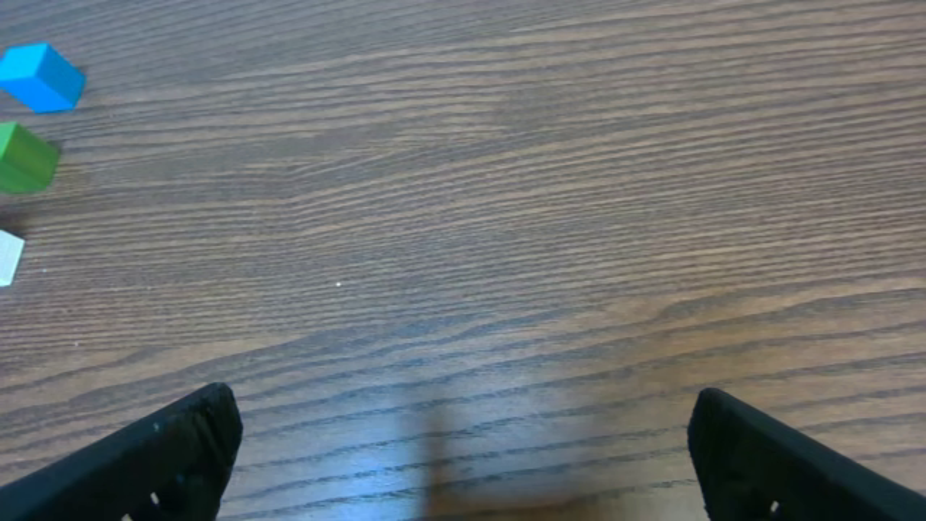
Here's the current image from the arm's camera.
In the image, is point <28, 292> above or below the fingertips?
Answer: Point <28, 292> appears above the fingertips in the image.
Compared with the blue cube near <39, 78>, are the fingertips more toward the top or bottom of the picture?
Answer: The fingertips are closer to the bottom edge than the blue cube near <39, 78>.
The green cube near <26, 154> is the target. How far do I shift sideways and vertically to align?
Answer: Shift it 23.7 centimetres left and 0.7 centimetres up.
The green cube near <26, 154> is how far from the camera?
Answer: Approximately 25.3 centimetres.
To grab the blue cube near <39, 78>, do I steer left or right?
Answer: Left!
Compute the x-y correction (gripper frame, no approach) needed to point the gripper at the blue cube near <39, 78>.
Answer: It's 24.7 centimetres left and 4.0 centimetres up in the gripper's frame.
